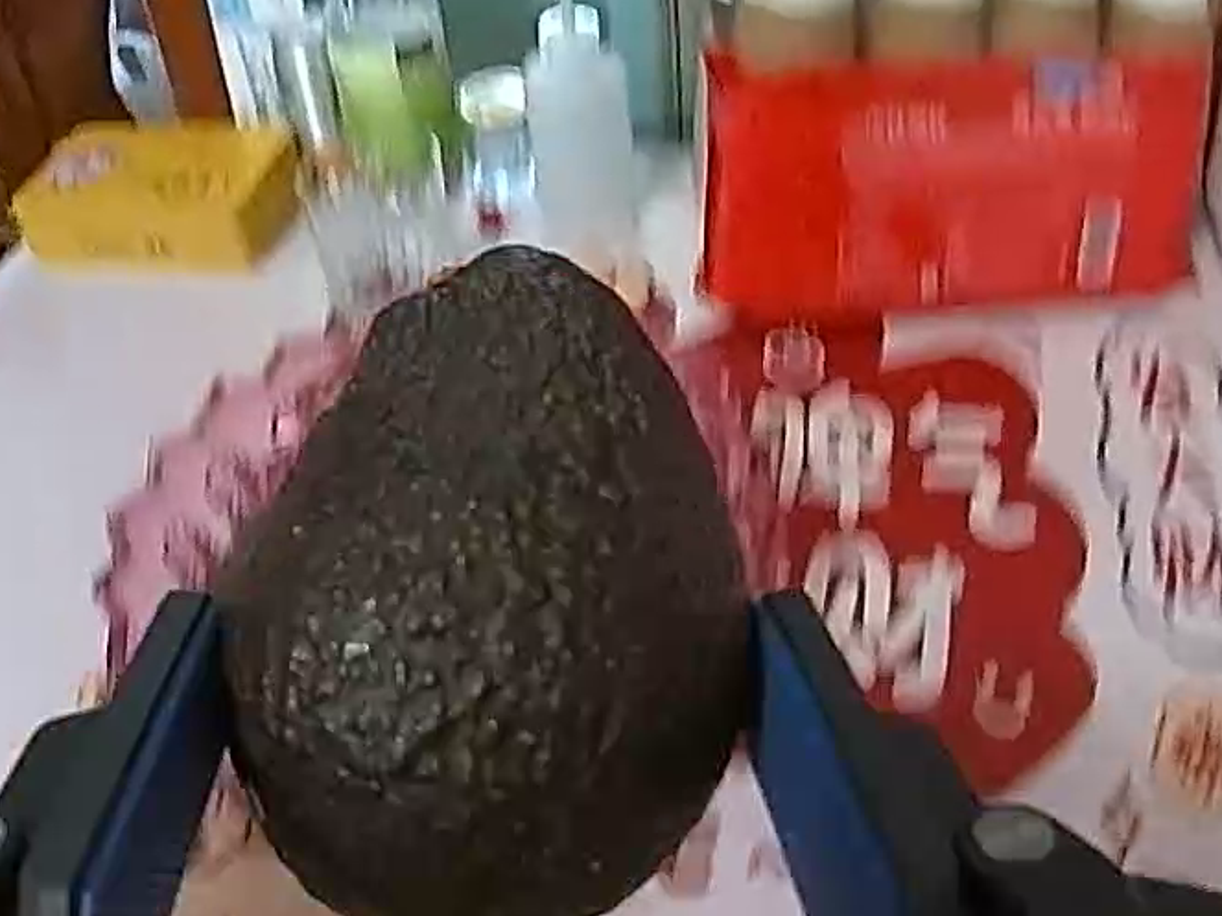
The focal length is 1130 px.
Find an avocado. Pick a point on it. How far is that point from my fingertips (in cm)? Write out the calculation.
Where the fingertips would meet: pixel (494, 627), depth: about 12.9 cm
Avocado: pixel (485, 609), depth: about 10.2 cm
Forward = object depth - fingertip depth = 10.2 - 12.9 = -2.7 cm
Right of the fingertips: about -0.1 cm
Down from the fingertips: about -1.0 cm
Distance = sqrt(forward^2 + right^2 + down^2) = sqrt((-2.7)^2 + (-0.1)^2 + (-1.0)^2) = 2.9 cm
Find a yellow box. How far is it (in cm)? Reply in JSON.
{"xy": [168, 192], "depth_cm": 70.1}
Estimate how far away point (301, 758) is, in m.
0.10
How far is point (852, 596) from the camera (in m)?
0.46
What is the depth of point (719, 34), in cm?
53.0
